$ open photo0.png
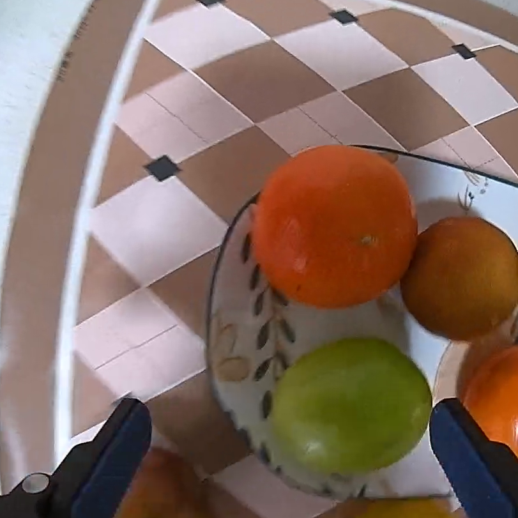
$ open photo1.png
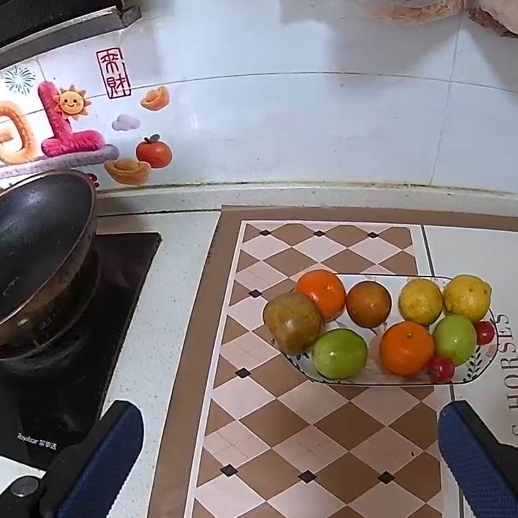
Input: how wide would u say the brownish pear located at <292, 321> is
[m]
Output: That'd be about 0.05 m.
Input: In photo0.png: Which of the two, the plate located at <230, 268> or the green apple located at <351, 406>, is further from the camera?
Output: The plate is the farther one.
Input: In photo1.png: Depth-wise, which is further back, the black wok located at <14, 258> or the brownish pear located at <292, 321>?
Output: That's the black wok.
